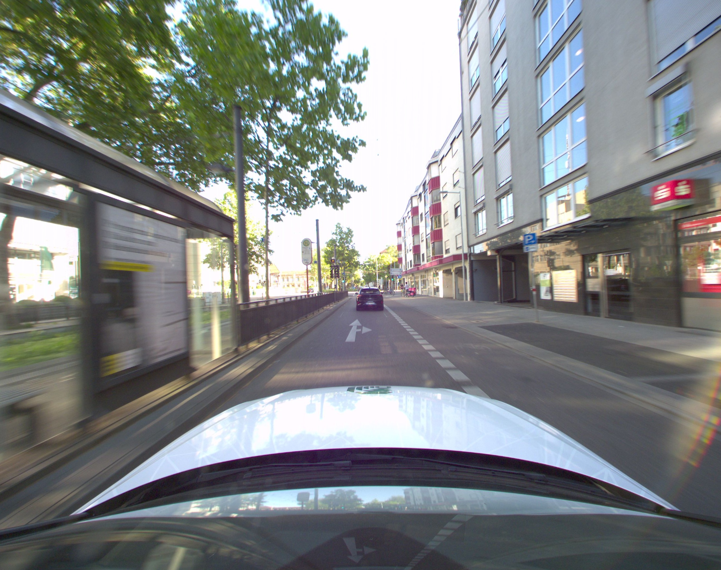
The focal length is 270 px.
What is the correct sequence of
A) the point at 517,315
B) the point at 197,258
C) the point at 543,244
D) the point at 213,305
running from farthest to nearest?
the point at 197,258 > the point at 543,244 > the point at 517,315 > the point at 213,305

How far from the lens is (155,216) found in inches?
129

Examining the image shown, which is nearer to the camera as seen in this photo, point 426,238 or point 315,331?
point 315,331

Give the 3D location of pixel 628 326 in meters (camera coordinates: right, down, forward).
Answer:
(7.61, 1.24, 7.81)

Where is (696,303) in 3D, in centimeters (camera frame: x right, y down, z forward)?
(909, 55, 740)

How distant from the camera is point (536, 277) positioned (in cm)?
1327

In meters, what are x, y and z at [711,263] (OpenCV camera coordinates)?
(8.87, -0.50, 6.91)

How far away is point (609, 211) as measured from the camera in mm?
9226

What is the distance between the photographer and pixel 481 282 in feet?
68.0

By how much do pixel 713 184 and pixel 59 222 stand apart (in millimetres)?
13095

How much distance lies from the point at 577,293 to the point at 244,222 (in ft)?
40.4

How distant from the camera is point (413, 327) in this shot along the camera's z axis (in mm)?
9645

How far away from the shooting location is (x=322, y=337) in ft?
25.6

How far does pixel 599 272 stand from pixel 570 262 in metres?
1.47

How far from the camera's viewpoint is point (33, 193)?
3479 mm

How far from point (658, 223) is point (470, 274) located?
13533 millimetres

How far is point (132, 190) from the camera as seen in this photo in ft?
9.84

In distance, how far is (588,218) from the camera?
1013 centimetres

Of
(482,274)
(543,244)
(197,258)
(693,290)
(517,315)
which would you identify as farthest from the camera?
(197,258)

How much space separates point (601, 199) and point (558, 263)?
302cm

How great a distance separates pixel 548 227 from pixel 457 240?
1182 cm

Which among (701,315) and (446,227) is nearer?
(701,315)
